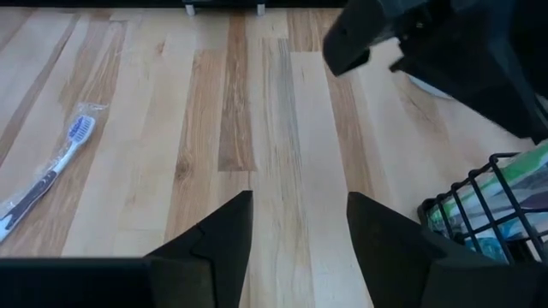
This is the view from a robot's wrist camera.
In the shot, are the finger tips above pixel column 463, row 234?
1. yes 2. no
1.
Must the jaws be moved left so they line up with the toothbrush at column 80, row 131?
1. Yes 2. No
1.
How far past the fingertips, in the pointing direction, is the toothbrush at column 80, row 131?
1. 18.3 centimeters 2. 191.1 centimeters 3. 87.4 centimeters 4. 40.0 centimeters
1.
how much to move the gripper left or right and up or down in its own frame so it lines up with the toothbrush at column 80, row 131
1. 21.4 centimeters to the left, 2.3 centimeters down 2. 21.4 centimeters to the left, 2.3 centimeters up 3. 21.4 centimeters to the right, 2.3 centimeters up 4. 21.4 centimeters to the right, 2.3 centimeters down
1.
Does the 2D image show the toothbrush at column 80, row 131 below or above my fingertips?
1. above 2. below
1.
